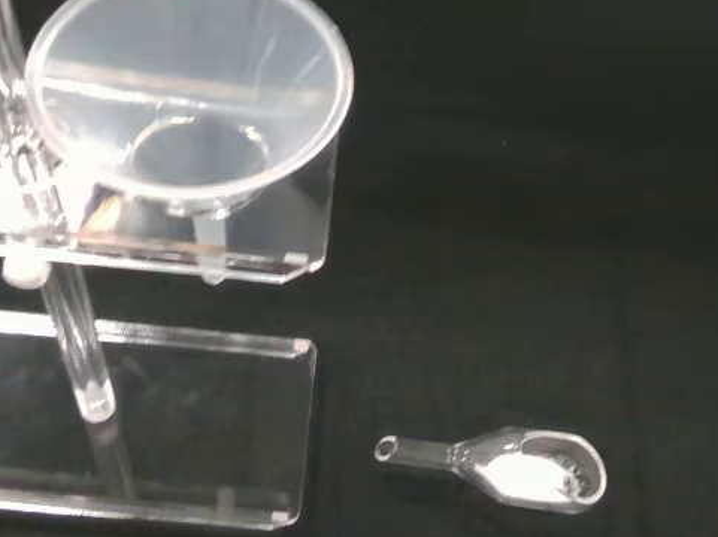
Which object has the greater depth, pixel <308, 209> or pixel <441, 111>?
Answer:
pixel <441, 111>
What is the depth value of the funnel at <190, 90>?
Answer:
approx. 11.8 inches
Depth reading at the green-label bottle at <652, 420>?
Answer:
no green-label bottle visible
